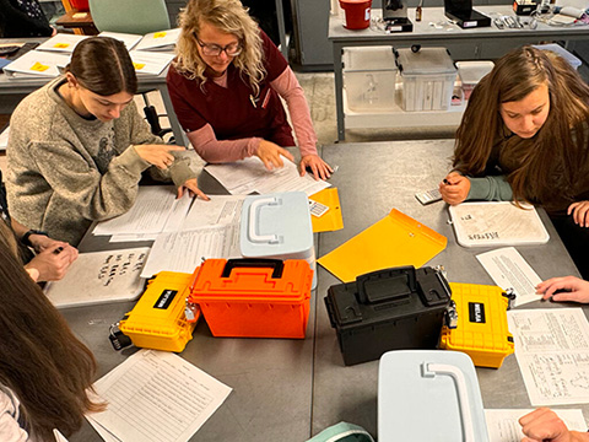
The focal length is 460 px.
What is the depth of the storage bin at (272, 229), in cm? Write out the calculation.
Opposite edges: (238, 234), (314, 234)
Real size ≈ 17.2 cm
Size in pixels = 314 - 238 = 76 px
Distance from the camera = focal length × real size / size in pixels = 460 × 17.2 / 76 = 104.1 cm
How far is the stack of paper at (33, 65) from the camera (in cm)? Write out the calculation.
Opposite edges: (6, 65), (61, 72)
Real size ≈ 27.4 cm
Size in pixels = √((61 - 6)² + (72 - 65)²) = 55 px
Distance from the camera = focal length × real size / size in pixels = 460 × 27.4 / 55 = 229.2 cm
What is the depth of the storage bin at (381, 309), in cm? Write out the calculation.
Opposite edges: (330, 324), (452, 300)
Real size ≈ 23.6 cm
Size in pixels = √((452 - 330)² + (324 - 300)²) = 124 px
Distance from the camera = focal length × real size / size in pixels = 460 × 23.6 / 124 = 87.5 cm
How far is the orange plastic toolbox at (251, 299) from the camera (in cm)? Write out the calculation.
Opposite edges: (189, 299), (311, 299)
Real size ≈ 24.3 cm
Size in pixels = 311 - 189 = 122 px
Distance from the camera = focal length × real size / size in pixels = 460 × 24.3 / 122 = 91.6 cm
